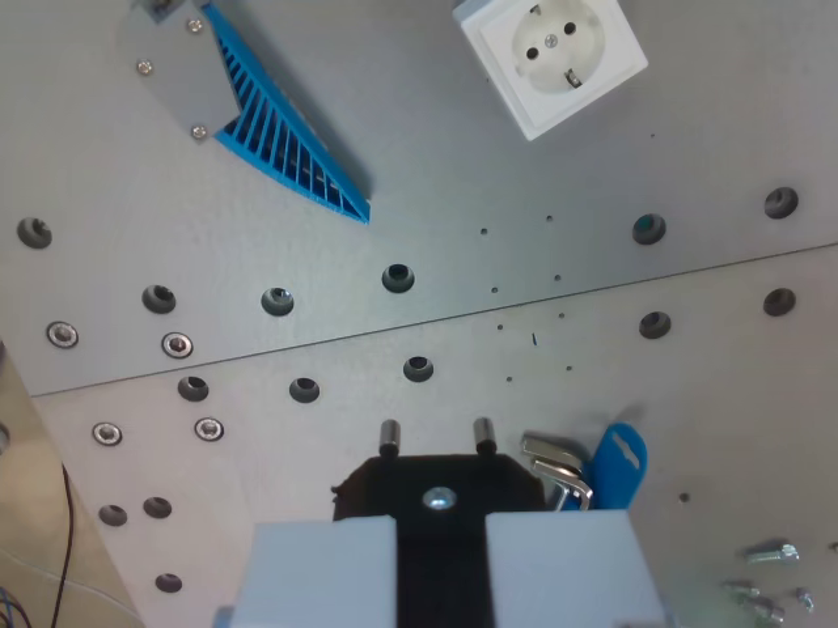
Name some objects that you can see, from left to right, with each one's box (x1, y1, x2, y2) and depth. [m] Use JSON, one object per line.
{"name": "silver metal bolt", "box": [46, 322, 79, 349], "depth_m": 0.461}
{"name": "silver metal bolt", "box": [92, 423, 122, 446], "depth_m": 0.493}
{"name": "silver metal bolt", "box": [136, 59, 153, 76], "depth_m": 0.354}
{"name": "silver metal bolt", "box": [161, 332, 194, 358], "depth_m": 0.464}
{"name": "silver metal bolt", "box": [194, 417, 224, 442], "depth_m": 0.493}
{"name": "blue plastic bracket", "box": [203, 4, 371, 224], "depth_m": 0.384}
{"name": "white power socket", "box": [453, 0, 648, 140], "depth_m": 0.363}
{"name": "silver metal bolt", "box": [721, 581, 761, 598], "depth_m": 0.558}
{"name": "silver metal bolt", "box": [745, 543, 800, 564], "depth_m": 0.539}

